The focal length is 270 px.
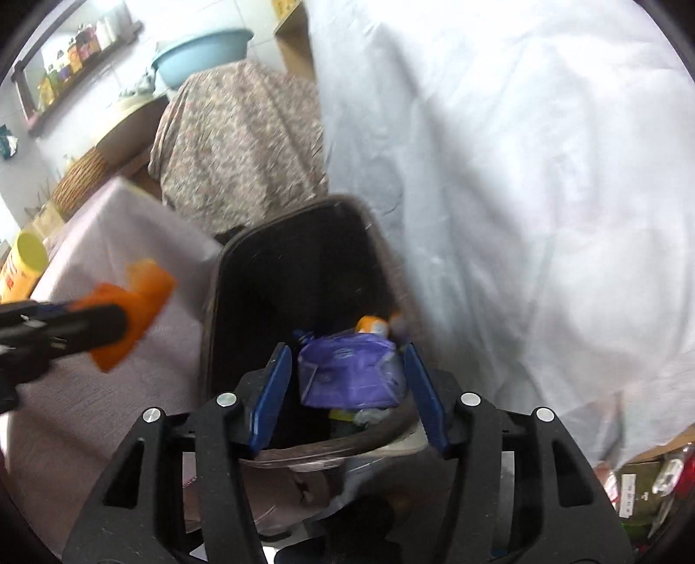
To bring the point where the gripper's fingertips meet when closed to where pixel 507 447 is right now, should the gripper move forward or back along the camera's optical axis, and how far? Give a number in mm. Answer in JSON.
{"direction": "back", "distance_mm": 67}

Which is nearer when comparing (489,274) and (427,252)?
(489,274)

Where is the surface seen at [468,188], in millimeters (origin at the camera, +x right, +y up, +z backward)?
(85, 66, -171)

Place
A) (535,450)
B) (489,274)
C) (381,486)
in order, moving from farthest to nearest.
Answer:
(381,486) → (489,274) → (535,450)

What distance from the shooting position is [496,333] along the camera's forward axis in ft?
0.666

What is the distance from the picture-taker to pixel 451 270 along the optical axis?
0.287m

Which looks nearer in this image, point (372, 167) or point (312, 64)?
point (372, 167)

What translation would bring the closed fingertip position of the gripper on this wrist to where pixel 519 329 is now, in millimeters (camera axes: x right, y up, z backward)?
(119, 1, -30)

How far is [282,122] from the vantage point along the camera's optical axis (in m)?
0.644

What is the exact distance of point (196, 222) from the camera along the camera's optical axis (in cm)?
74.0

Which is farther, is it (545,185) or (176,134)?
(176,134)

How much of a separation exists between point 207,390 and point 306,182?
0.701m

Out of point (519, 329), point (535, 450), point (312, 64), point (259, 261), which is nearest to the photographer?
point (535, 450)

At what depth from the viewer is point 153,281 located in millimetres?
108

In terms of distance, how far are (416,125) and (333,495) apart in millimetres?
749

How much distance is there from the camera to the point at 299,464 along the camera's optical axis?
157 millimetres

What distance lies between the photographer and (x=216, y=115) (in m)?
0.559

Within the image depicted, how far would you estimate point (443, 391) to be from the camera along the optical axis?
81 millimetres

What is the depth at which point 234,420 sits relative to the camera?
0.224 feet

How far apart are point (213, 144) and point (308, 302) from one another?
54.4cm

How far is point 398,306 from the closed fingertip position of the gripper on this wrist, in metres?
0.093

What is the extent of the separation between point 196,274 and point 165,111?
0.575m

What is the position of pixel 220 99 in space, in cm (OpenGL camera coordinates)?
(-34.6, 48.4, -53.4)

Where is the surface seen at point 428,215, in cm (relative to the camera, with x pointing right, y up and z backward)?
(8.7, 7.1, -28.1)

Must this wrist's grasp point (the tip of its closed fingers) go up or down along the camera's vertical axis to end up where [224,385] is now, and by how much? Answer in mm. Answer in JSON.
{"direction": "down", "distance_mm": 71}

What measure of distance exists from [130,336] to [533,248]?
21.5cm

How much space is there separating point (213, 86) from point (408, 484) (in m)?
1.131
